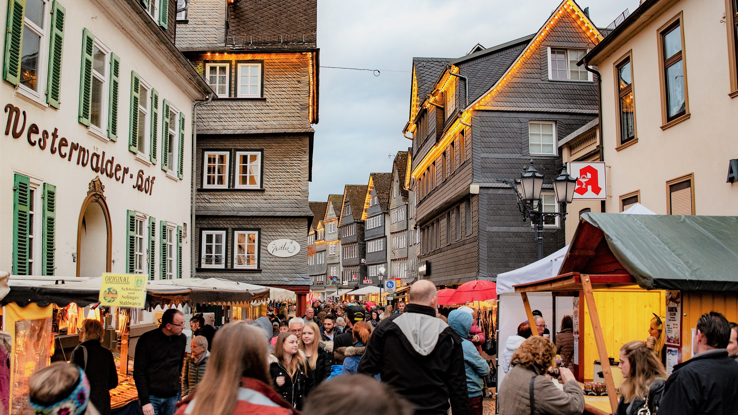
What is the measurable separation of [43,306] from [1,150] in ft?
10.6

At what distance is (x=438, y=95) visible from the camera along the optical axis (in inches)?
1200

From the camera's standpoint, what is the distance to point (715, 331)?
448cm

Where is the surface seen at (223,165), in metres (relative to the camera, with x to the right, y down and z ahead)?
(-5.28, -1.53, 24.09)

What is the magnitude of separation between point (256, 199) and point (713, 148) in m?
15.8

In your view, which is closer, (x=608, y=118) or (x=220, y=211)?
(x=608, y=118)

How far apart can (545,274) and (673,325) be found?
368 cm

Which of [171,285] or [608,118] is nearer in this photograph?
[171,285]

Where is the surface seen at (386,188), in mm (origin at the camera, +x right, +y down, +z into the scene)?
(1739, -1908, 66625)

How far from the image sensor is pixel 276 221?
78.5ft

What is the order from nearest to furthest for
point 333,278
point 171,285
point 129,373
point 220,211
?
point 171,285 < point 129,373 < point 220,211 < point 333,278

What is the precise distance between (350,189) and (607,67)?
205 feet

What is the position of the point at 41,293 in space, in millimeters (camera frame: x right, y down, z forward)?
(-3528, 931, 7168)

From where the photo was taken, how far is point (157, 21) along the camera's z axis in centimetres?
1709

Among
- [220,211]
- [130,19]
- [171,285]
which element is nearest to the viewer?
[171,285]

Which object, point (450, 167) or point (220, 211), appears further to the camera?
point (450, 167)

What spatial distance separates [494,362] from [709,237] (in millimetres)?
9442

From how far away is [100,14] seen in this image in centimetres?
1313

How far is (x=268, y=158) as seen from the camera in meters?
24.1

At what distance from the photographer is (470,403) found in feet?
25.3

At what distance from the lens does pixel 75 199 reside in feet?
38.7

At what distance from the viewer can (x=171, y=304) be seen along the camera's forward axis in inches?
380

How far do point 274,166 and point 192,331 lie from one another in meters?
9.81
